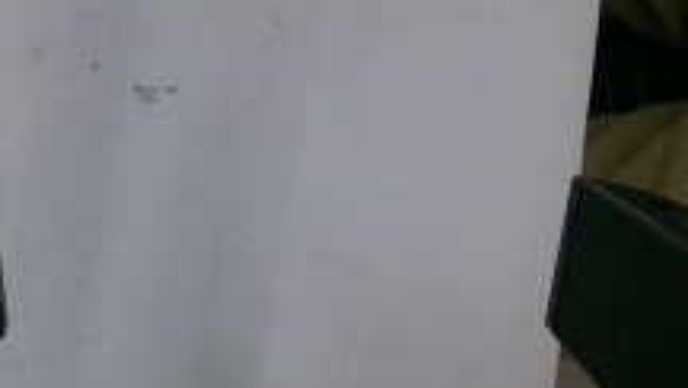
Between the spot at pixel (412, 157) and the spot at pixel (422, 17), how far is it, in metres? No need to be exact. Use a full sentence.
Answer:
The direct distance between the spot at pixel (422, 17) and the spot at pixel (412, 157) works out to 0.05 metres.
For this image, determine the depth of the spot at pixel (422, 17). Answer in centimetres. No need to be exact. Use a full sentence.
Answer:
The camera is separated from the spot at pixel (422, 17) by 26 centimetres.
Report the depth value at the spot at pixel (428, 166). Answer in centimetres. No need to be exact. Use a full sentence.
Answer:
The spot at pixel (428, 166) has a depth from the camera of 26 centimetres.
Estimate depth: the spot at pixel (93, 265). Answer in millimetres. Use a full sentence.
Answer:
The spot at pixel (93, 265) has a depth from the camera of 243 millimetres.
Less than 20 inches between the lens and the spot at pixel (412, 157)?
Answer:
Yes.
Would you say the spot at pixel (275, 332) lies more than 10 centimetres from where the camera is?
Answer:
Yes.
